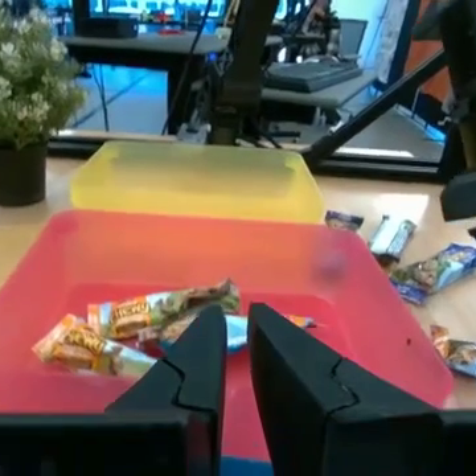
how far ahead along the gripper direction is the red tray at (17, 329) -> 143 millimetres
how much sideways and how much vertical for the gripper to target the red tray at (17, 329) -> left 124 millimetres, then down 92 millimetres
